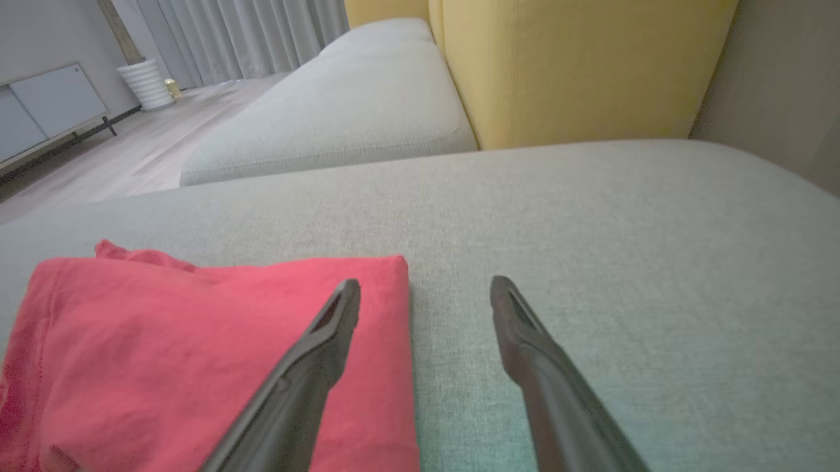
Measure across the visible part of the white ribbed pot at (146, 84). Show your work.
Real size: about 27.8 cm
Edge pixels: (132, 91), (162, 77)
Size in the image = sqrt((162 - 132)^2 + (91 - 77)^2) = 33 px
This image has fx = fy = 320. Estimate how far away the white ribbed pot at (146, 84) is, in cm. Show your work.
Distance = focal length * real size / size in the image = 320 * 27.8 / 33 = 269.6 cm
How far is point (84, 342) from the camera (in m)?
0.144
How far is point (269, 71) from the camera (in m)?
3.309
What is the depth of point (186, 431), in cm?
12.5
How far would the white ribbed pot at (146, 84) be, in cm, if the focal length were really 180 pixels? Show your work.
Distance = focal length * real size / size in the image = 180 * 27.8 / 33 = 151.6 cm
